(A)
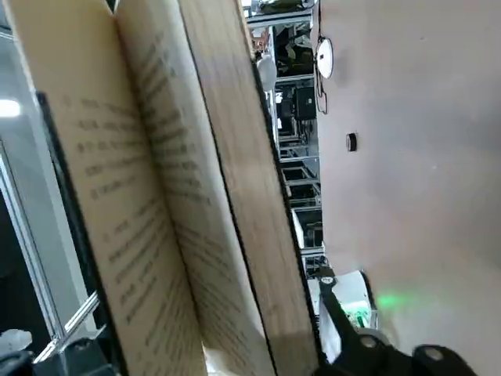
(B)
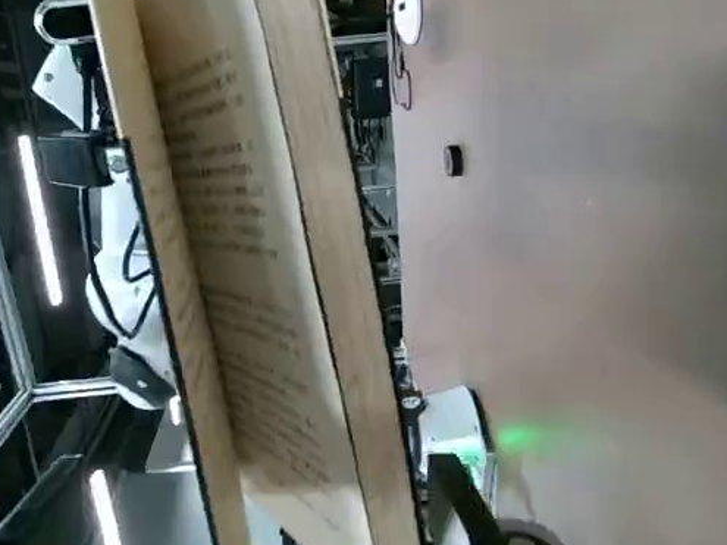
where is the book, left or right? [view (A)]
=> left
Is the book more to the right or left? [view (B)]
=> left
